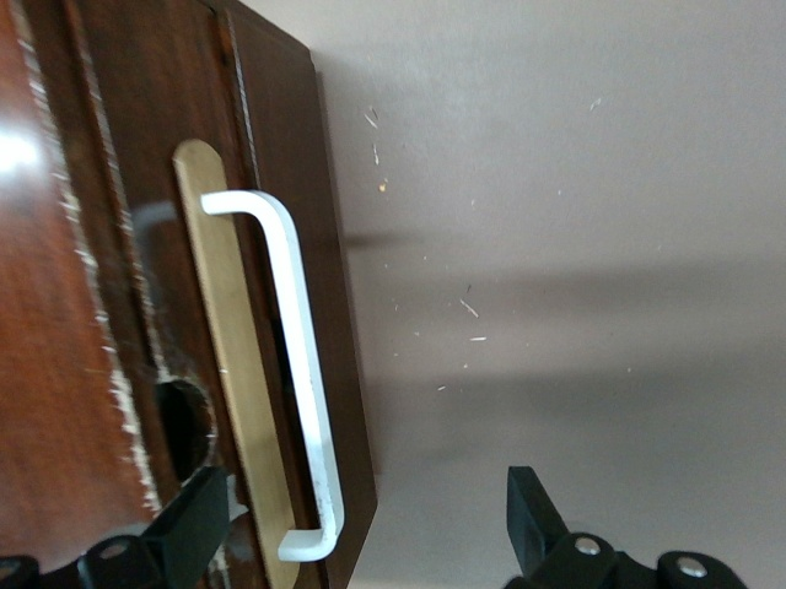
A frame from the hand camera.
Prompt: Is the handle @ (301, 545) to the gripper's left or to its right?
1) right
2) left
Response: 2)

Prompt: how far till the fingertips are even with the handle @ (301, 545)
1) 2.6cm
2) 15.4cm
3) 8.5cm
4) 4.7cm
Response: 4)

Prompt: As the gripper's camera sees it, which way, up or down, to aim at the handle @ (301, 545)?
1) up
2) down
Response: 2)

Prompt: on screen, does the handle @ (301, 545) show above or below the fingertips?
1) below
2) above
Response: 1)

